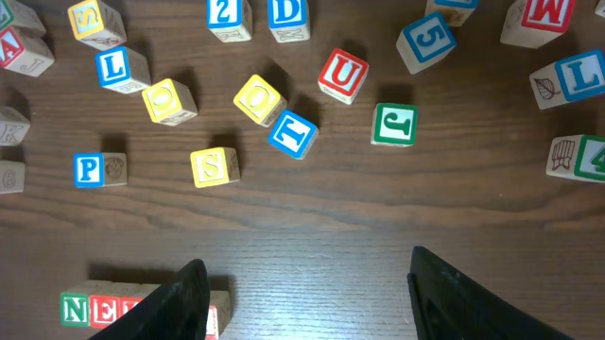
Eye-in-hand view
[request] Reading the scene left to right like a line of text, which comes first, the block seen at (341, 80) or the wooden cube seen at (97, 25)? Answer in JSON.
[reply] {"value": "the wooden cube"}
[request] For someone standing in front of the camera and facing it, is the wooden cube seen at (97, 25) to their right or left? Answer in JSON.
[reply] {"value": "right"}
